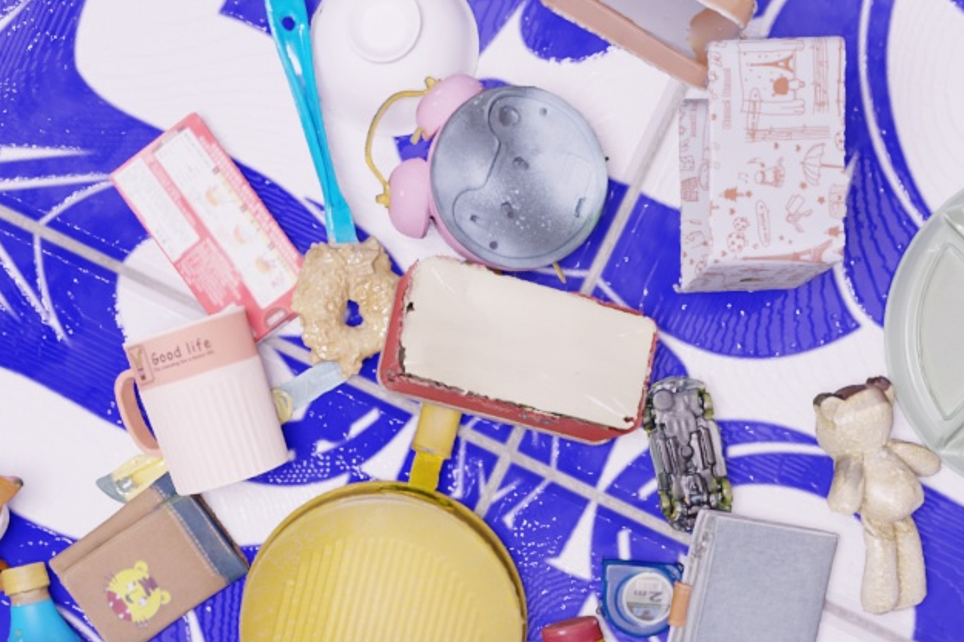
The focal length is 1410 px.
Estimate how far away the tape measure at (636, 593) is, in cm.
95.7
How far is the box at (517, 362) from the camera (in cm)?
90.3
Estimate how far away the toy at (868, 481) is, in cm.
92.8
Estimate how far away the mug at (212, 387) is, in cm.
93.8
